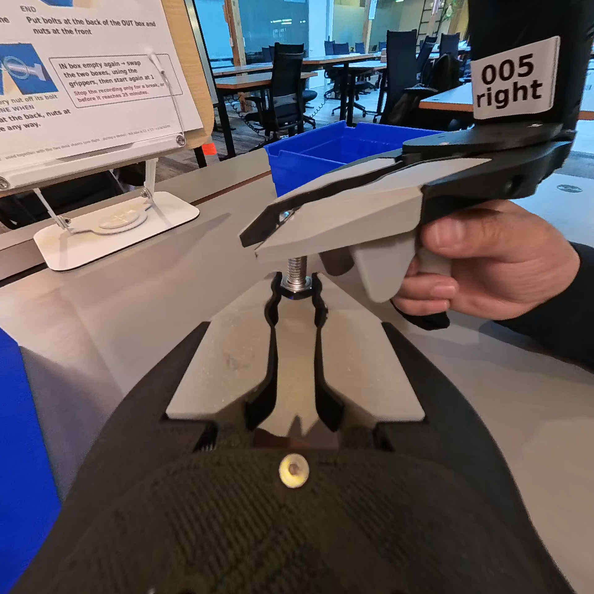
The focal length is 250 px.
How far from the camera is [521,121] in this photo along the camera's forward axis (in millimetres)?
133

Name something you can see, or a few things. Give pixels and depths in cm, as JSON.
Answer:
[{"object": "white stand", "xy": [112, 231], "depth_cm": 39.2}, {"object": "nut", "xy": [296, 284], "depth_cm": 12.7}, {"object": "wooden board", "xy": [193, 68], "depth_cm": 33.3}]

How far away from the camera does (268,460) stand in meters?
0.051

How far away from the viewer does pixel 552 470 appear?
0.534 feet

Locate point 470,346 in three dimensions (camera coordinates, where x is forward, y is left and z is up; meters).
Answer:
(0.231, -0.161, -0.046)

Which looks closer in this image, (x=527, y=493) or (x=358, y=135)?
(x=527, y=493)

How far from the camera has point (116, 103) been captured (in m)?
0.288

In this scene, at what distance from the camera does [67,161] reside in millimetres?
272

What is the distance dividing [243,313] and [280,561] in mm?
71

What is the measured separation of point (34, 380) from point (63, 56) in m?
0.317

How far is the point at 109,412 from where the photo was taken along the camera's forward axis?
0.200m

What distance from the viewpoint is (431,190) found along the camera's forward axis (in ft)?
0.295

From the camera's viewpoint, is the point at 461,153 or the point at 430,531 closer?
the point at 430,531

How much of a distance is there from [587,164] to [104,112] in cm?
408.4

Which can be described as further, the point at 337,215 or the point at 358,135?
the point at 358,135

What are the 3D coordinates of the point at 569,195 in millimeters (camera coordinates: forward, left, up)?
(438, -479, 178)

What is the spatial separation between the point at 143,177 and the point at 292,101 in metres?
1.843

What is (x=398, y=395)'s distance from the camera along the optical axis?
2.70 inches
